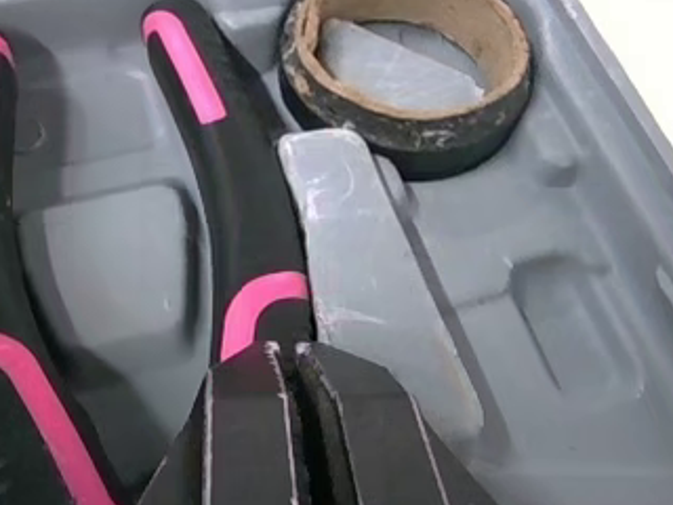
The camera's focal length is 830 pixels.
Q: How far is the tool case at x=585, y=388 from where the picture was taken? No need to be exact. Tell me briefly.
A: 0.12 m from the camera.
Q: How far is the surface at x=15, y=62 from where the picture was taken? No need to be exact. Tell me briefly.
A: 0.14 m from the camera.
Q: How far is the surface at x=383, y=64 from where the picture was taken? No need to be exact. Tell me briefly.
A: 0.14 m from the camera.
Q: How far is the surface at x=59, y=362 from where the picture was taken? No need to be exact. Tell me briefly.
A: 0.11 m from the camera.
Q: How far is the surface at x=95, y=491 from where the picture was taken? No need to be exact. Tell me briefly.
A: 0.10 m from the camera.
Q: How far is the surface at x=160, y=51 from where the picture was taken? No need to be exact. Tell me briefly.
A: 0.14 m from the camera.
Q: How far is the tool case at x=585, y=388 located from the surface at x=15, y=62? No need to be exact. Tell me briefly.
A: Around 0.10 m, point to point.
